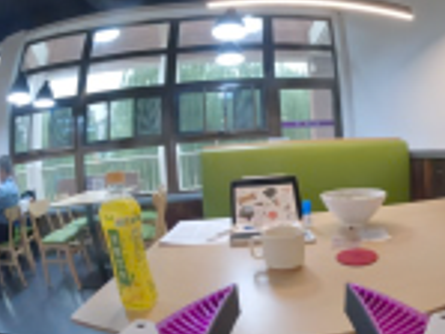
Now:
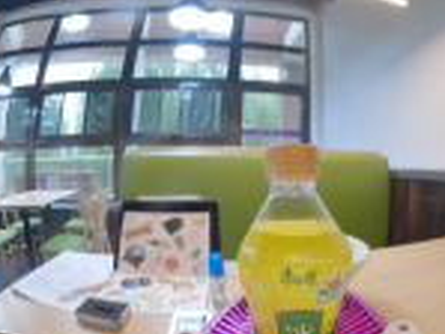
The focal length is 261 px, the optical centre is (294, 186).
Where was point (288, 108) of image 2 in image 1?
[320, 101]
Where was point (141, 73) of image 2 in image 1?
[181, 77]
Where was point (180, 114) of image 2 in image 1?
[225, 113]
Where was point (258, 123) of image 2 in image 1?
[294, 116]
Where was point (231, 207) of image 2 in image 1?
hidden
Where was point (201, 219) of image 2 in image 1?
[287, 187]
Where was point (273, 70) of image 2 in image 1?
[303, 66]
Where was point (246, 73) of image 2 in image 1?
[280, 71]
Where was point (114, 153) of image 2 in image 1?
[166, 152]
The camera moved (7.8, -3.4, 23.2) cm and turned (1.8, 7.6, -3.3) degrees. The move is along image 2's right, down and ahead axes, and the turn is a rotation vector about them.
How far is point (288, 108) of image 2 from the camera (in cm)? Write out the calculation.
Match in image 1: (320, 101)
Lens distortion: small
Corrected for the turn = (320, 101) rotated by (-1.8, -7.6, 3.3) degrees = (290, 111)
Shift in y = 111 - 108 = 3 px, too small to triangulate
Depth ≈ 296.2 cm
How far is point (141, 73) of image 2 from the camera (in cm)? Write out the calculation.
Match in image 1: (181, 77)
Lens distortion: too large to triangulate
Depth ≈ 225.4 cm
